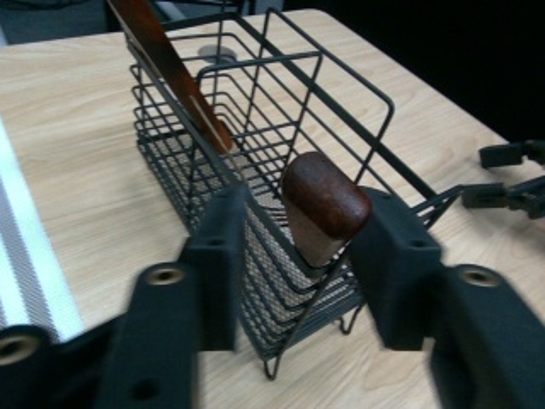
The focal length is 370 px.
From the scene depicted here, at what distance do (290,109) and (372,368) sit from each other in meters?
0.28

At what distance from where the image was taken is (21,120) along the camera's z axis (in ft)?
1.08

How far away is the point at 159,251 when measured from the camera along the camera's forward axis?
0.27m

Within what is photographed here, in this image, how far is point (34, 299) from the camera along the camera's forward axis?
231mm

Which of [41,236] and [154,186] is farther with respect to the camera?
[154,186]

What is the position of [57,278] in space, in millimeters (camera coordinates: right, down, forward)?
(-144, 49, 242)

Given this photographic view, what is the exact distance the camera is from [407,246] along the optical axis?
76 mm

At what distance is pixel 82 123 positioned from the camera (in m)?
0.34

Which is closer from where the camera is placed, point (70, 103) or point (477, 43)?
point (70, 103)

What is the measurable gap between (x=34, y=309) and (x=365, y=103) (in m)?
0.40

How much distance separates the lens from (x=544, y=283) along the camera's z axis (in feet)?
1.07

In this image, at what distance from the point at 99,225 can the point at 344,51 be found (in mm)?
428

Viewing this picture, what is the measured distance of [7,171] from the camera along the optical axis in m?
0.29

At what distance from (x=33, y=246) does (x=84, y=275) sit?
0.04 m

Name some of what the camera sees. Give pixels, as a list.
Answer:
- black wire basket [314,94]

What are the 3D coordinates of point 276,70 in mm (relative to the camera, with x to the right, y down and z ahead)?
(5, -169, 467)

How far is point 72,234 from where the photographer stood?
0.27m

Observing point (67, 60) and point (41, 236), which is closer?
point (41, 236)
